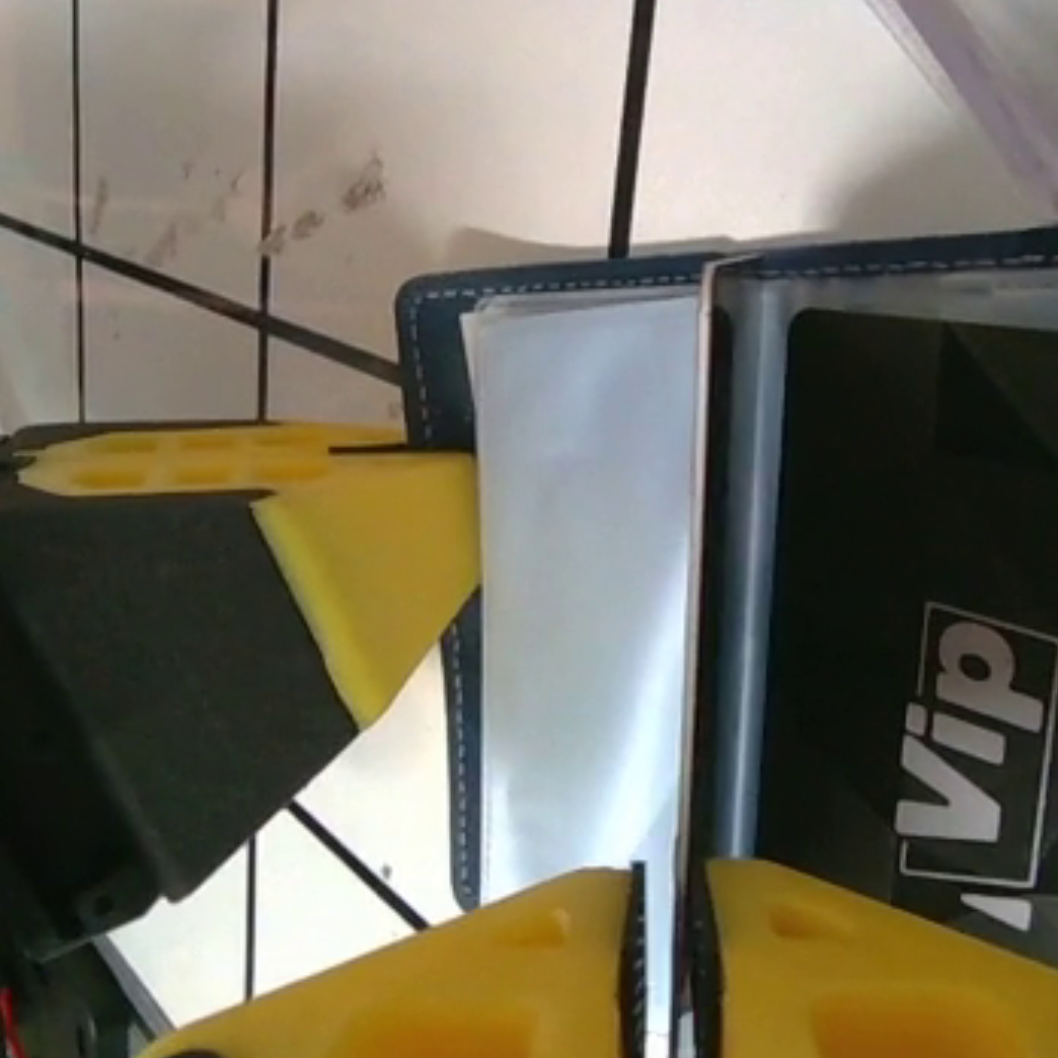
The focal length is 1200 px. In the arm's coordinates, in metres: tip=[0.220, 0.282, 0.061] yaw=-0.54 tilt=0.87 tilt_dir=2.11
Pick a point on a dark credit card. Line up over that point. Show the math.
Dark credit card: pixel (1047, 533)
Going straight down, the gripper lands at: (954, 797)
Offset right in the picture ≈ 0.010 m
Offset up in the picture ≈ 0.028 m
Picture right, in the arm's axes = (cos(yaw), sin(yaw)) = (cos(-0.54), sin(-0.54)) = (0.858, -0.514)
Picture up, in the arm's axes = (-sin(yaw), cos(yaw)) = (0.514, 0.858)
Move = offset right × picture right + offset up × picture up = 0.010 × (0.858, -0.514) + 0.028 × (0.514, 0.858) = (0.023, 0.019) m
New position = tip + move = (0.220, 0.282) + (0.023, 0.019) = (0.243, 0.301) m
Distance to move = √(0.023² + 0.019²) = 0.030 m
Lined up to begin with (within 0.02 m)? 0.030 ≥ 0.02, so no
